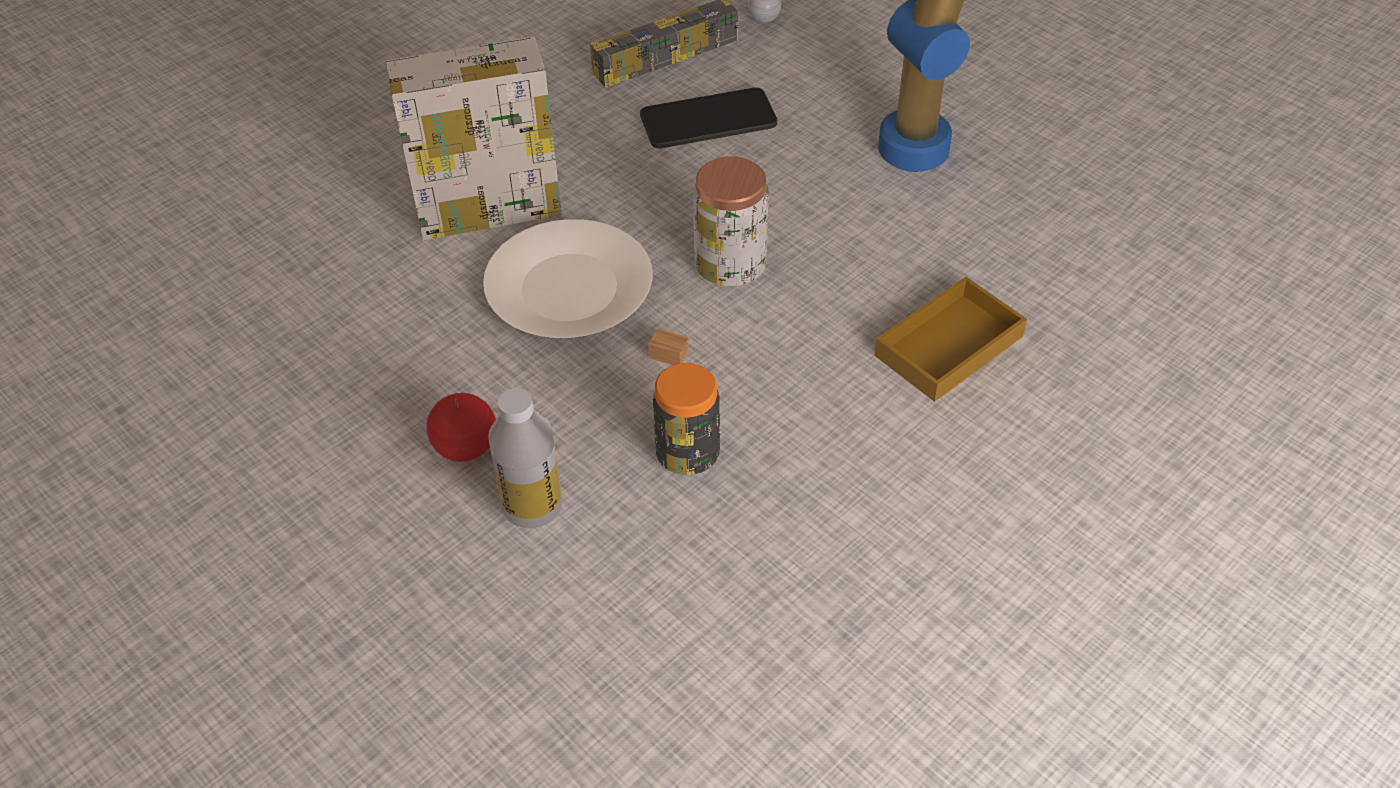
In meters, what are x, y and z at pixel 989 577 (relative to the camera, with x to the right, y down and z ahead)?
(0.265, 0.168, 1.294)

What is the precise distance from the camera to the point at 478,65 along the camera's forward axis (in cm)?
147.4

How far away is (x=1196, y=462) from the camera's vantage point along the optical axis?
4.520ft

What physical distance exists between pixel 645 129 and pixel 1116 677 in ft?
2.832

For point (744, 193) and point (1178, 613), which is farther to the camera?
point (744, 193)

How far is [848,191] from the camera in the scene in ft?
5.391

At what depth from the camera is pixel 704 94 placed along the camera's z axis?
1765mm

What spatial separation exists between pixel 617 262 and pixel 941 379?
384mm

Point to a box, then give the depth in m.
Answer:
[664,42], 1.776 m

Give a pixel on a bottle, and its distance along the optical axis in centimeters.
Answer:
(525,461), 125.9 centimeters

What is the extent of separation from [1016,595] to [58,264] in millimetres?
1095

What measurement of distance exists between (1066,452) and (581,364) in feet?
1.633

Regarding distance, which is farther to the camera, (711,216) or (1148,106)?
(1148,106)

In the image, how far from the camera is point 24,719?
121.0 centimetres

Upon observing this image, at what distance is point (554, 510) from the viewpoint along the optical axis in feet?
4.378

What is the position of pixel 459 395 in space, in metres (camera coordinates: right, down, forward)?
(-0.232, 0.001, 1.366)

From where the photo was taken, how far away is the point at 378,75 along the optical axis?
179.9 centimetres

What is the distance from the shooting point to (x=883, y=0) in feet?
6.215
